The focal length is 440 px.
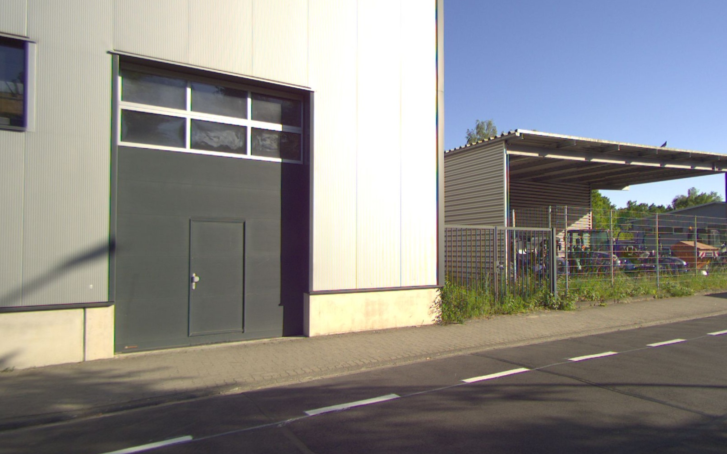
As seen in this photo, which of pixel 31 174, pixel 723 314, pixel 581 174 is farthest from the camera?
pixel 581 174

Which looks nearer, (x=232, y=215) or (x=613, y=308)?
(x=232, y=215)

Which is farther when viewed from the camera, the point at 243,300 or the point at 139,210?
the point at 243,300

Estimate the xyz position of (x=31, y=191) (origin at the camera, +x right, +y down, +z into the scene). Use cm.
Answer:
(-442, -46, 605)

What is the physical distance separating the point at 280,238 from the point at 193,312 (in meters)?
1.87

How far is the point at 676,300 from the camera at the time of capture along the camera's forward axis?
41.7ft

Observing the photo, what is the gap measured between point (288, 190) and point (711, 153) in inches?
792

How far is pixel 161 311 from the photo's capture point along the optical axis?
701cm

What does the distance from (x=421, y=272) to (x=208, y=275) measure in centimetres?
414

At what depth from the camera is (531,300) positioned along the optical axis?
37.4 feet

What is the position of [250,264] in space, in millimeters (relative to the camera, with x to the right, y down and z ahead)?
(-1919, 611, 7624)

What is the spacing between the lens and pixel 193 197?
23.9 ft

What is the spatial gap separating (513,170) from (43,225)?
19.6 metres

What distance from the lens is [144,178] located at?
702cm

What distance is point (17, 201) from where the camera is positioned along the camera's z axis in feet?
19.6

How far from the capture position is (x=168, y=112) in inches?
283

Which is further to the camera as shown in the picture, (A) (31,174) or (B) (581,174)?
(B) (581,174)

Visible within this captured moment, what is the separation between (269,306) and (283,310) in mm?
265

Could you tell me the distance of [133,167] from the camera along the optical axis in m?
6.91

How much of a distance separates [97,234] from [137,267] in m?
0.75

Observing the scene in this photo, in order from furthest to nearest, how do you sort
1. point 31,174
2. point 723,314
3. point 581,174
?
point 581,174 → point 723,314 → point 31,174

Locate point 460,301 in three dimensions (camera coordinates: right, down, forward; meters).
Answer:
(2.30, 1.70, 10.43)

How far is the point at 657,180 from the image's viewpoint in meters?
27.6
